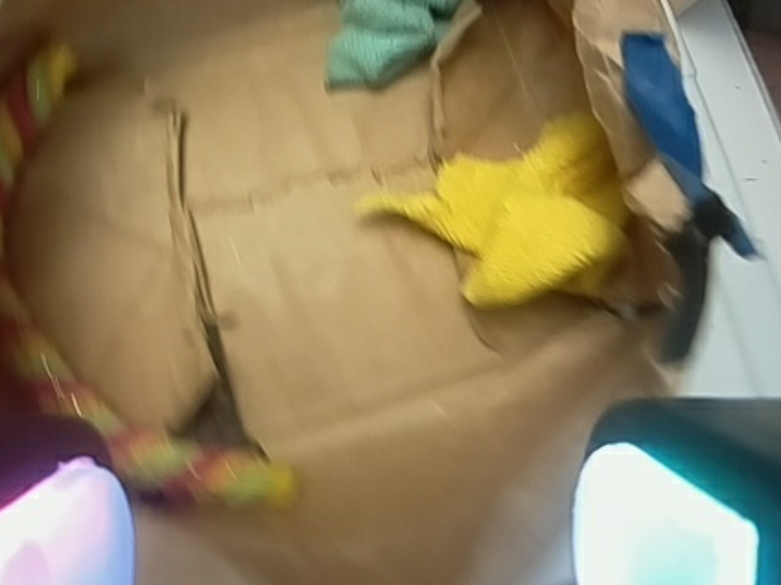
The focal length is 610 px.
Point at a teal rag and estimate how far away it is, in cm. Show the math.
Location: (393, 8)
Opposite edges: (341, 16), (460, 6)
Size in pixels = sqrt((460 - 341)^2 + (16 - 6)^2) = 119 px
Real size ≈ 4.8 cm
Depth = focal length * real size / size in pixels = 610 * 4.8 / 119 = 24.6 cm
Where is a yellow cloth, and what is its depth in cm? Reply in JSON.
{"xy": [533, 223], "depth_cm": 19.8}
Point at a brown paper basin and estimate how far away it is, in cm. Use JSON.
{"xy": [325, 343], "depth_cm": 24.0}
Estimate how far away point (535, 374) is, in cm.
23.6
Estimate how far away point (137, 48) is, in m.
0.25
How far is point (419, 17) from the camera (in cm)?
23.8
